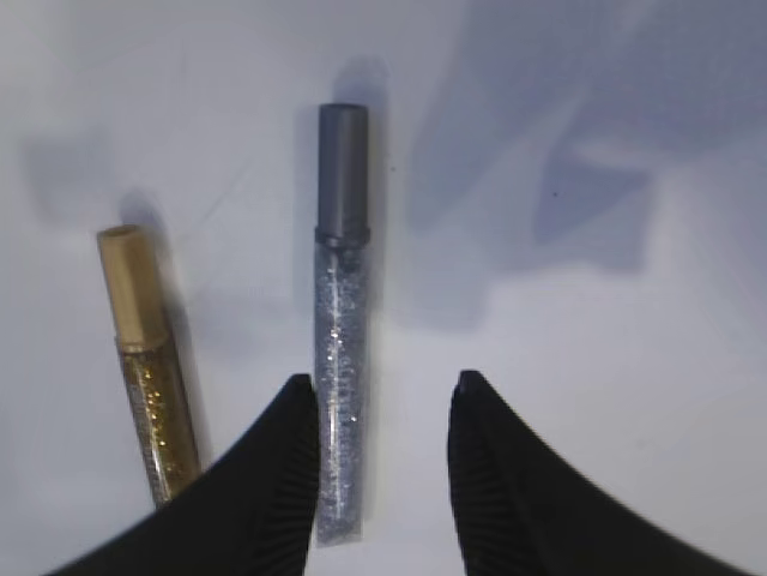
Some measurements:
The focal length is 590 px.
(1) Is the silver tube near (338, 348) to the gripper's left or to its right?
Solution: left
(2) On which side, left or right, of the fingers is the gold tube near (148, 373)?
Solution: left
(3) What's the along-axis gap between the gripper tips and the silver tube near (338, 348)?
Solution: 0.035 metres
(4) Along the direction of approach, how far does the gold tube near (148, 373) lie ahead of the tips?
Solution: 0.040 metres
